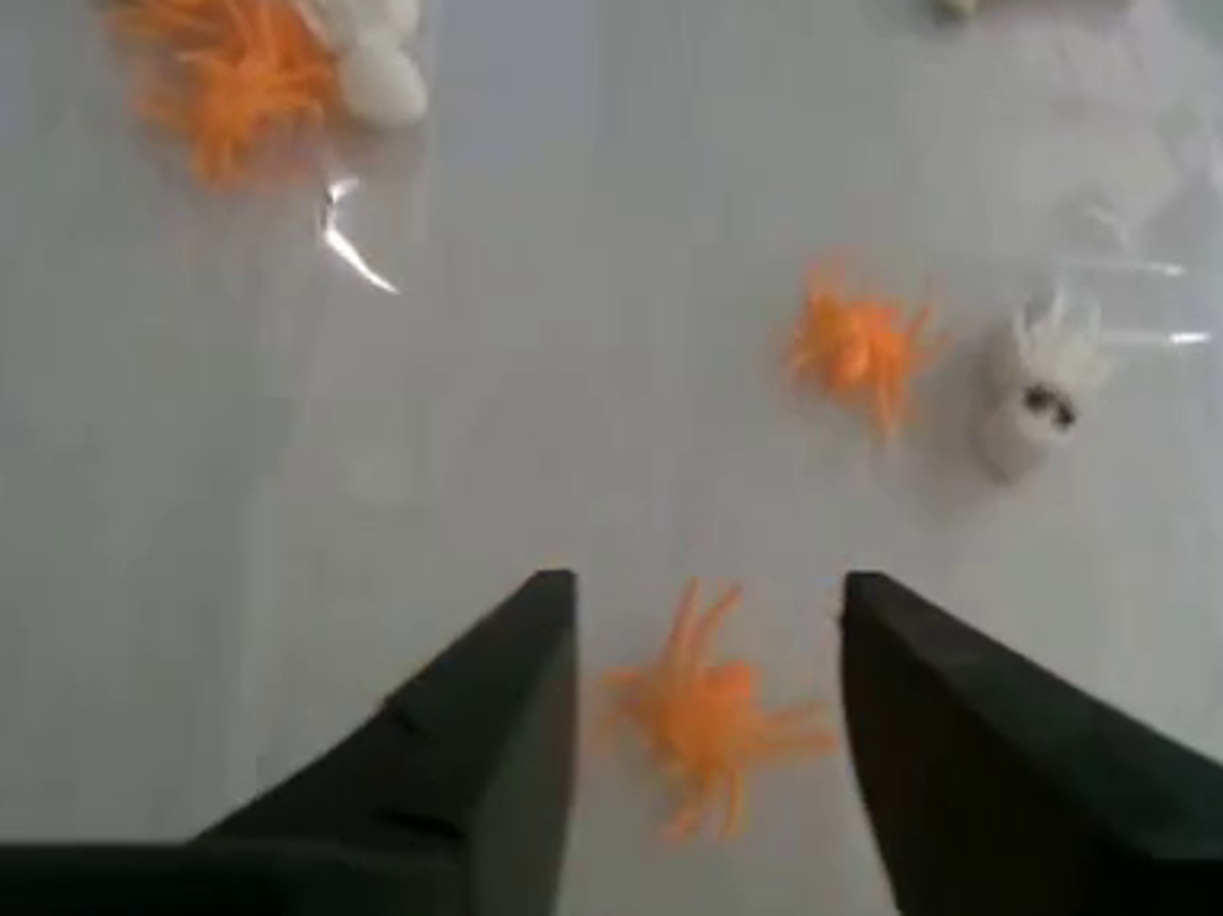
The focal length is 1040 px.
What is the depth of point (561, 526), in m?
0.14
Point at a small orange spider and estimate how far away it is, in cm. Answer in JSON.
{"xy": [856, 347], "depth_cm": 16.4}
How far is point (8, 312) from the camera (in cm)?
14.0
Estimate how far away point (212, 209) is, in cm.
15.4
